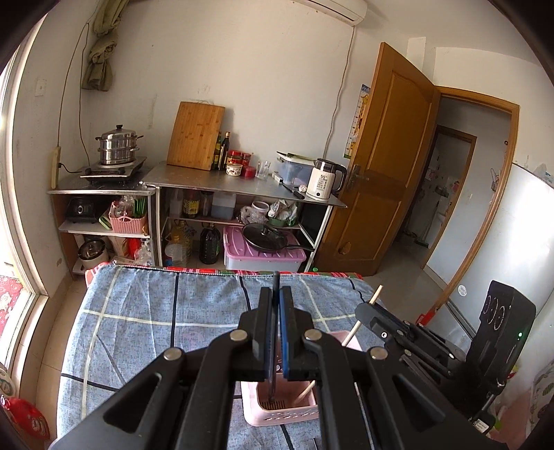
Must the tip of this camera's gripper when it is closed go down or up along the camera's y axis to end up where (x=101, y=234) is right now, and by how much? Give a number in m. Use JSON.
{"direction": "up", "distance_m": 0.056}

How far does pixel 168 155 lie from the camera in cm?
121.1

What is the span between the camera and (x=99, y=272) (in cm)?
39.2

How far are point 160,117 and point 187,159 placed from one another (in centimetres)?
36.9

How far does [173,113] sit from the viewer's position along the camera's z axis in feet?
3.679

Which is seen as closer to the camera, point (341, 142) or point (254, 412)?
point (254, 412)

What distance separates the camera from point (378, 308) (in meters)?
0.177

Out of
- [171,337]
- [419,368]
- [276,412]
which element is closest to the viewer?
[419,368]

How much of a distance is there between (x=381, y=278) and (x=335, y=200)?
1.214 metres

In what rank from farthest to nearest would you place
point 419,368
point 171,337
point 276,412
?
point 171,337, point 276,412, point 419,368

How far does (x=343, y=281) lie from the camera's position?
607 mm

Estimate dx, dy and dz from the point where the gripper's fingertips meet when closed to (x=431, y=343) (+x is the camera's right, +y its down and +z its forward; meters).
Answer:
(0.154, 0.068, 0.015)

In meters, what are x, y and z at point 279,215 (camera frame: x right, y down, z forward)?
(0.041, -0.163, 1.572)

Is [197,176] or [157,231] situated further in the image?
[197,176]

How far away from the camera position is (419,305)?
1.747 metres

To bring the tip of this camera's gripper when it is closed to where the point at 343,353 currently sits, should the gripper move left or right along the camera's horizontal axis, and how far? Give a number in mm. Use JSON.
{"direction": "right", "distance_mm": 26}

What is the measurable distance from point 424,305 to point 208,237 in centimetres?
221.0

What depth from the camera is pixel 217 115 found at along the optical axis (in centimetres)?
118.2

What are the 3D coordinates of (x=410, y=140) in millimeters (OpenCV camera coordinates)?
(1062, -759, 1286)

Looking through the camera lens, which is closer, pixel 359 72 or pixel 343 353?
pixel 343 353

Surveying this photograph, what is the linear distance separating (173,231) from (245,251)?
536mm

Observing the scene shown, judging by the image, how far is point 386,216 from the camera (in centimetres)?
162.8

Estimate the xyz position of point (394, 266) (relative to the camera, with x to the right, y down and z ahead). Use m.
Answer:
(1.497, 0.356, 2.323)

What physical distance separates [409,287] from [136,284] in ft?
8.120

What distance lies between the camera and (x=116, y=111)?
95.1 centimetres

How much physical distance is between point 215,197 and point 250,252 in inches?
17.36

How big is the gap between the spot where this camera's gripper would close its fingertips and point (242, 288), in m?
0.389
